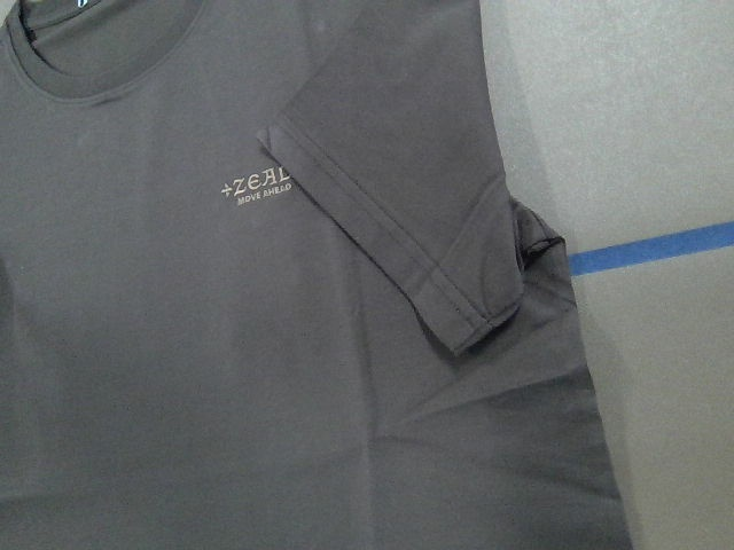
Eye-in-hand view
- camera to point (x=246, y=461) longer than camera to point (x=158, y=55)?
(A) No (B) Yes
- A
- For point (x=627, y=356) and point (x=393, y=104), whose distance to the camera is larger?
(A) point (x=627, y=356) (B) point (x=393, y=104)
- B
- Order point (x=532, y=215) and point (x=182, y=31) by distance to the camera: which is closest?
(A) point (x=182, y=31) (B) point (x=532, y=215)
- B
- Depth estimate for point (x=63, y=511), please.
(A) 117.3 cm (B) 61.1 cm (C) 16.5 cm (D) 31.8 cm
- D
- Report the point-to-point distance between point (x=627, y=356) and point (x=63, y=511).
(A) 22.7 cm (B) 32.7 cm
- B
